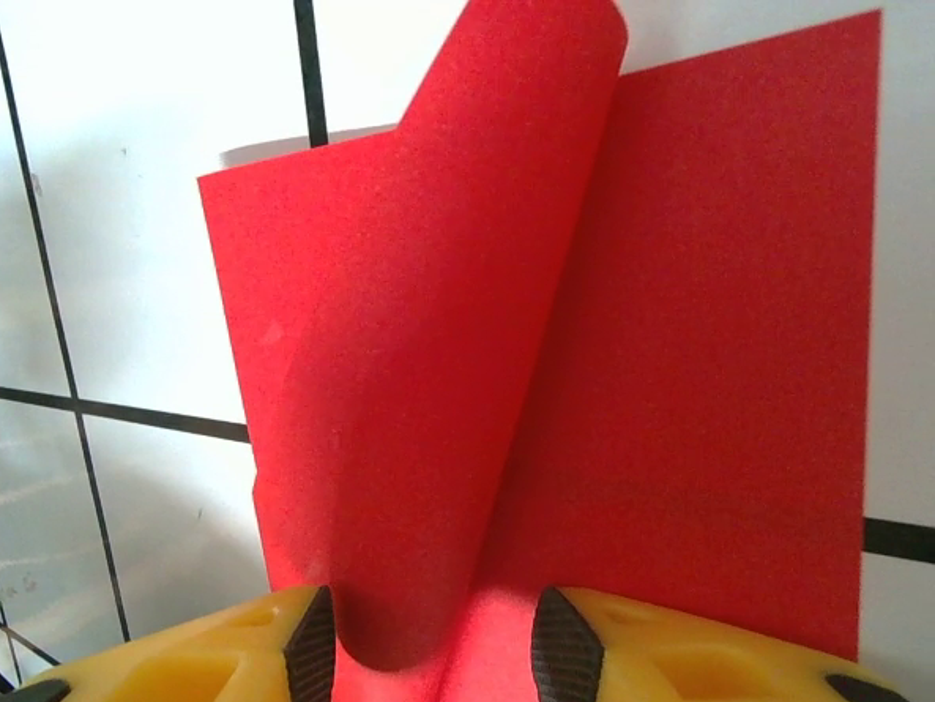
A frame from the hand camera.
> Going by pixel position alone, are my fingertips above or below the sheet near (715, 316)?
The fingertips appear below the sheet near (715, 316) in the photo.
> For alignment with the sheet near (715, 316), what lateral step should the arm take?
For the sheet near (715, 316): 0.030 metres right.
